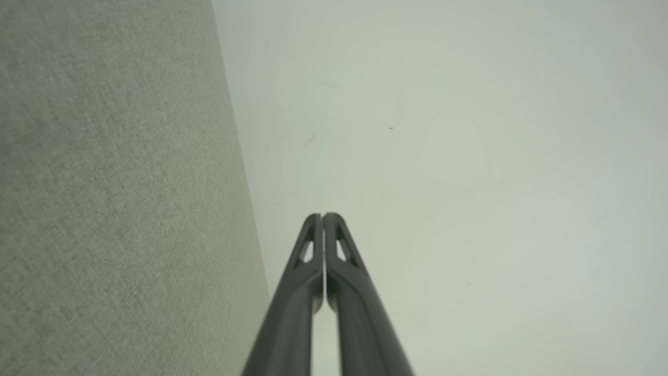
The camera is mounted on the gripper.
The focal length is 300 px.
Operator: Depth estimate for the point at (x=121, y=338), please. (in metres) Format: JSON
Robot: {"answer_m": 0.155}
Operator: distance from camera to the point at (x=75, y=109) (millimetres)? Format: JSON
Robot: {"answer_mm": 125}
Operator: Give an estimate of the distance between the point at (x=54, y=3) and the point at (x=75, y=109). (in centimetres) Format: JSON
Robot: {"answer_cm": 4.5}
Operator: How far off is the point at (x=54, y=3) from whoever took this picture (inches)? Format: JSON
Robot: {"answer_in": 4.4}
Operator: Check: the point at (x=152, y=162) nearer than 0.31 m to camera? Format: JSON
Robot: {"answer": true}
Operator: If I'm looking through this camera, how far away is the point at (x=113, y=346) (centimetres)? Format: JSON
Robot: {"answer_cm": 15.0}
